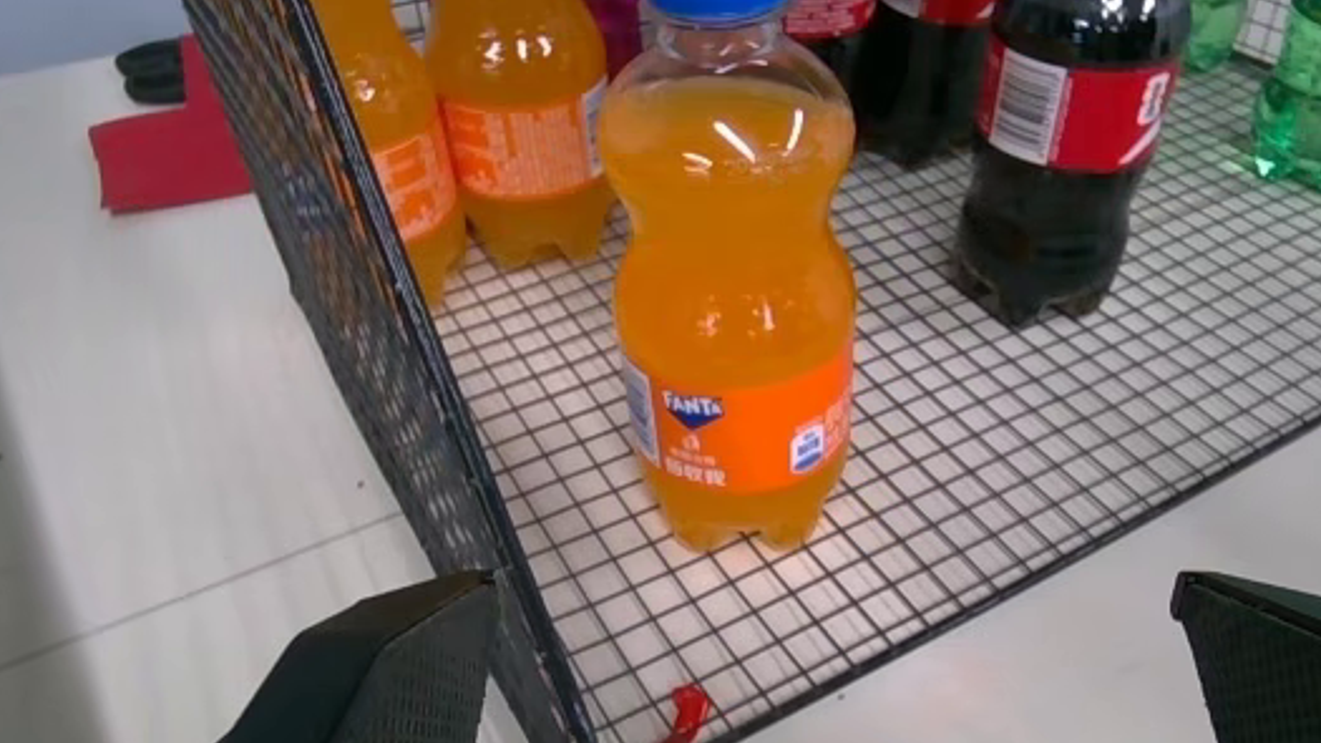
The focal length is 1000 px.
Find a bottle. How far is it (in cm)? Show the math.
Pixel: (1090, 23)
Edge pixels: (979, 99), (1157, 131)
Size in the image = √((1157 − 979)² + (131 − 99)²) = 181 px
True size ≈ 5.7 cm
Depth = focal length × true size / size in the image = 1000 × 5.7 / 181 = 31.5 cm
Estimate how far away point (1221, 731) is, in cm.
9.7
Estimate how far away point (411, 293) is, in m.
0.15
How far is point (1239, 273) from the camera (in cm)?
39.4
